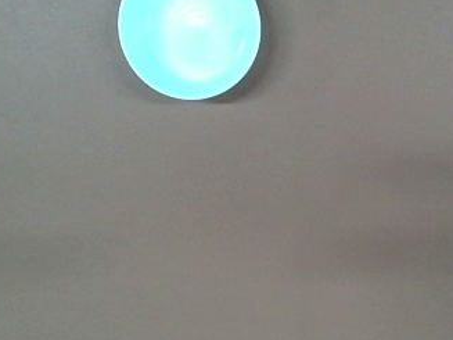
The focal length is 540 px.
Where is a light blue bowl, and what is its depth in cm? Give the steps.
Position in the image: (189, 21)
Opposite edges: (118, 26), (259, 26)
Span in the image = 259 - 118 = 141 px
Physical span ≈ 12.0 cm
Depth = focal length * physical span / span in the image = 540 * 12.0 / 141 = 46.0 cm
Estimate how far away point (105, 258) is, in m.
0.533
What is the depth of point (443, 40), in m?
0.495
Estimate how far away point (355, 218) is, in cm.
52.8
